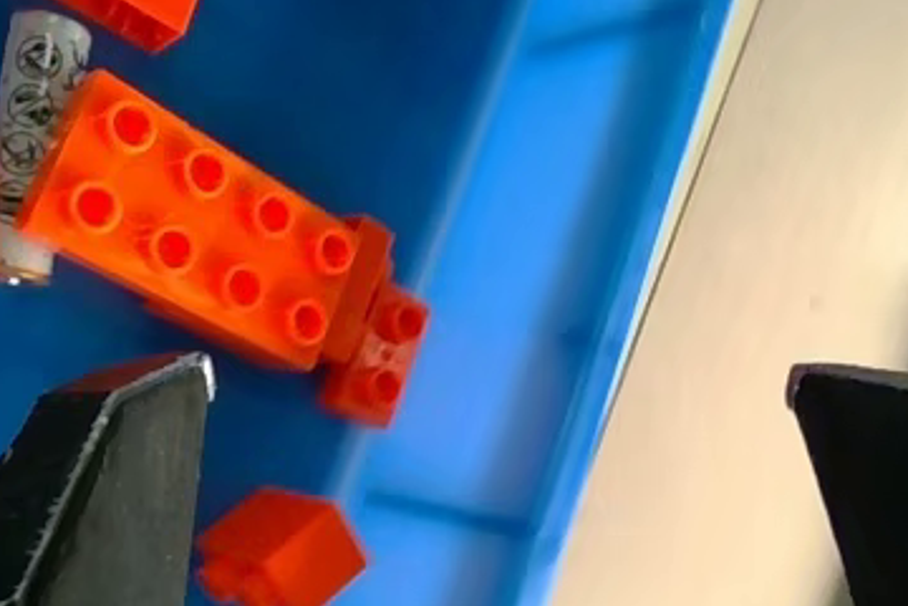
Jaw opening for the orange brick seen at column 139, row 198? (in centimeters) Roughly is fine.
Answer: About 3 centimeters
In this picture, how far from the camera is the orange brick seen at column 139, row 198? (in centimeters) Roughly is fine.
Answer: About 16 centimeters
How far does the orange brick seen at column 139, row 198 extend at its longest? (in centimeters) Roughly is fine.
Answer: About 6 centimeters
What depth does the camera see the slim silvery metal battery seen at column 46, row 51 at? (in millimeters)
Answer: About 158 millimeters
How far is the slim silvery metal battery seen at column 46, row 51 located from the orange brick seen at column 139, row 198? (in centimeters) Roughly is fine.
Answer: About 3 centimeters
